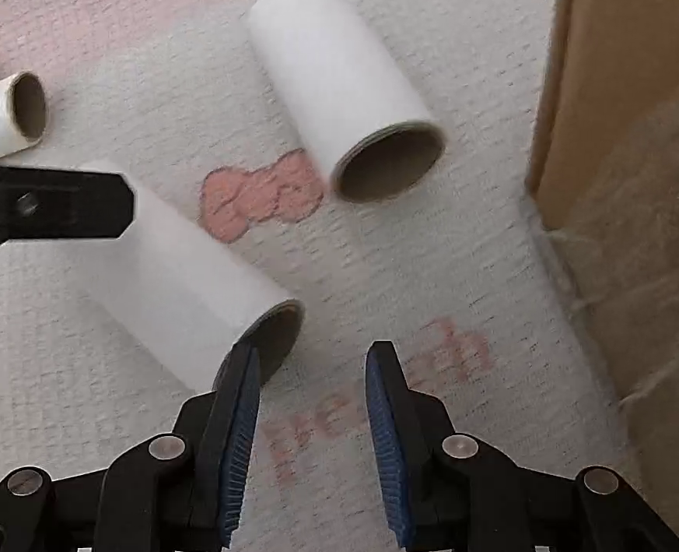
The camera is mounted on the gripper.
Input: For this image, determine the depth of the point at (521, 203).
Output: Roughly 17.3cm
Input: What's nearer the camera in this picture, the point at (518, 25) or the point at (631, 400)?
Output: The point at (631, 400)
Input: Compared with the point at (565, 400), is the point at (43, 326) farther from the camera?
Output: Yes
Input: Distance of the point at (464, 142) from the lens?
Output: Roughly 18.7cm
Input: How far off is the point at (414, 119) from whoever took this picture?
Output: Roughly 15.2cm
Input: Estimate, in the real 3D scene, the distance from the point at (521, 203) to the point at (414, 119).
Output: Roughly 5.6cm
